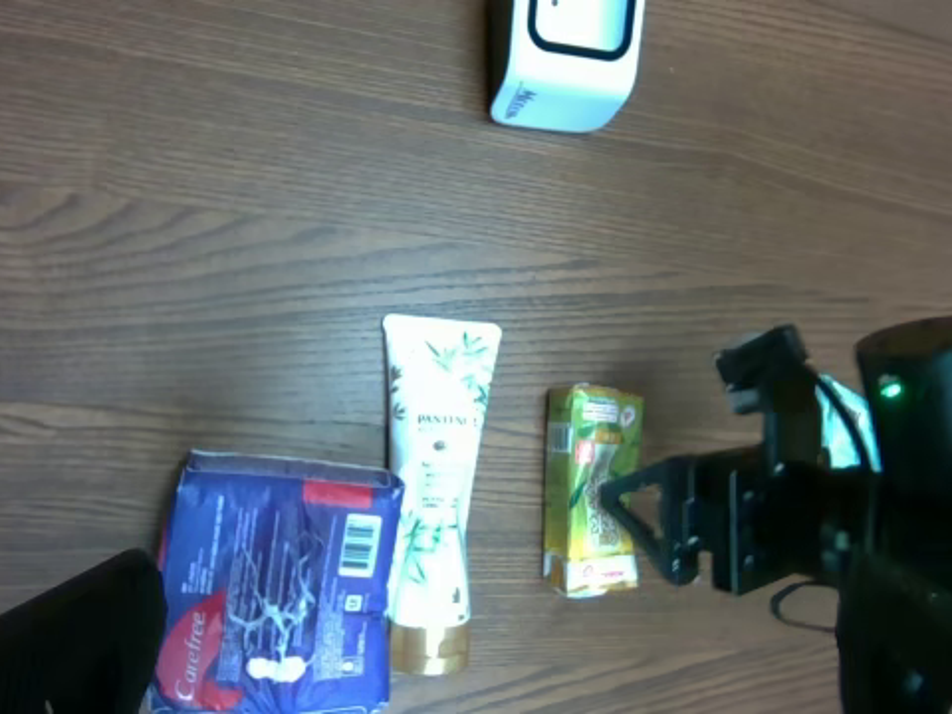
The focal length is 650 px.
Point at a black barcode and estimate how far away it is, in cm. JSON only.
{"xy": [357, 558], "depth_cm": 34.9}
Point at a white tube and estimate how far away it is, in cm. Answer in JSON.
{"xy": [441, 350], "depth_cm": 41.2}
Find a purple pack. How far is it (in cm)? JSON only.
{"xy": [278, 538], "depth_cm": 33.4}
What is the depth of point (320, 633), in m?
0.338
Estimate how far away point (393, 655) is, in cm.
37.1
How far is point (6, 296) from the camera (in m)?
0.356
